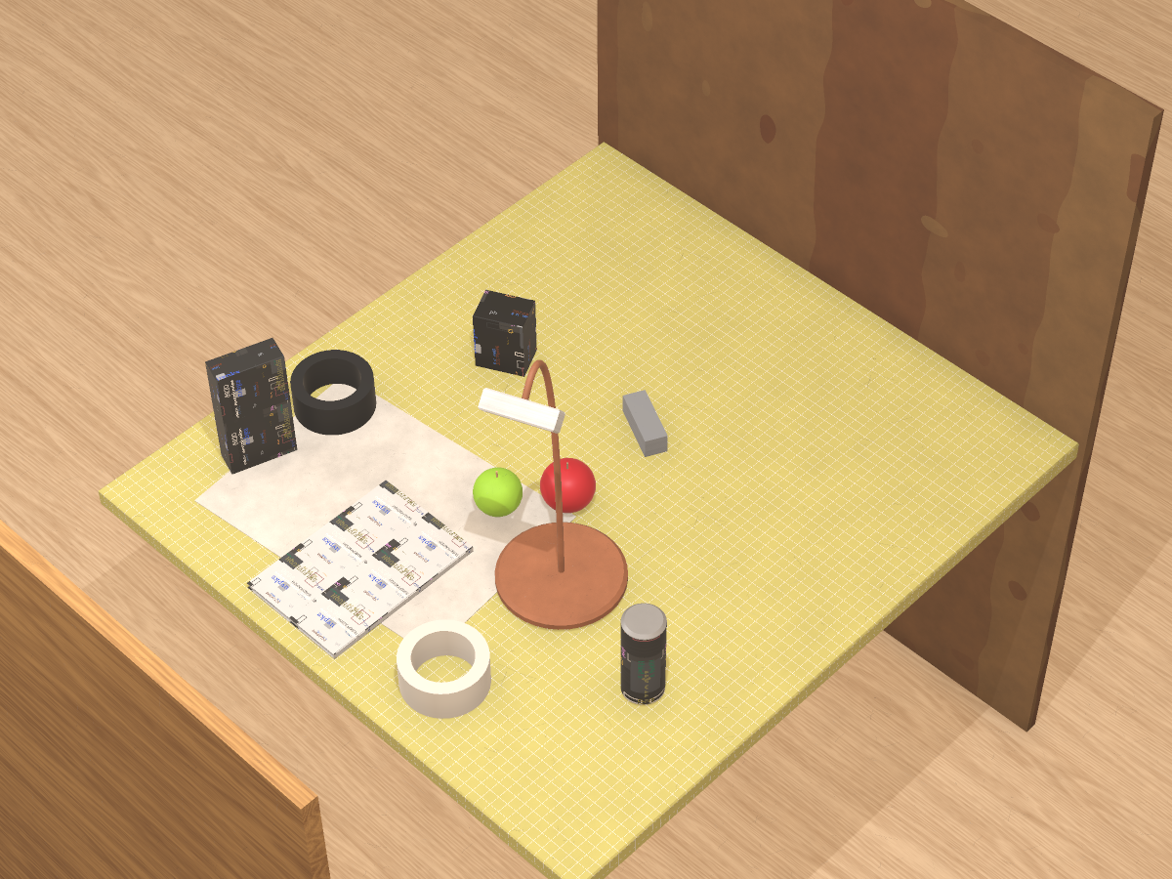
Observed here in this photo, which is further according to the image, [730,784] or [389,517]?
[730,784]

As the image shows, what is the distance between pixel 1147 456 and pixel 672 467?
115.8cm

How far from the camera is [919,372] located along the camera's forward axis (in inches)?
131.34

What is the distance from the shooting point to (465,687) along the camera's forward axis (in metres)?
2.935

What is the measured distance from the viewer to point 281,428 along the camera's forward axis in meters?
3.208

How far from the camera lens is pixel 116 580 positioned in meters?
3.915

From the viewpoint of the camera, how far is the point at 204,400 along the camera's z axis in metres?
4.170

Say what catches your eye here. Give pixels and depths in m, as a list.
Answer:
- book (359, 568): 3.106 m
- can (643, 653): 2.898 m

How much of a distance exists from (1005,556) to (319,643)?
1022 mm

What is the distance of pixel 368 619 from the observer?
305.3 centimetres

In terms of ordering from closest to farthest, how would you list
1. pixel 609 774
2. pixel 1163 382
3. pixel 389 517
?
pixel 609 774 < pixel 389 517 < pixel 1163 382

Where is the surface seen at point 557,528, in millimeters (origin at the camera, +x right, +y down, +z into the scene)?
(-35, 107, 3027)

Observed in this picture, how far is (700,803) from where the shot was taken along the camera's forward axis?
3.629 m

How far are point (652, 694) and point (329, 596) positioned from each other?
423 mm

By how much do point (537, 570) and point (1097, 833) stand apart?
3.328 ft

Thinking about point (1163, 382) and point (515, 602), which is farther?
point (1163, 382)

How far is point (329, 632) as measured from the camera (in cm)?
304.0

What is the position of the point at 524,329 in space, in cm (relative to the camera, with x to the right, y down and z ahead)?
(-7.9, -14.3, 328.2)
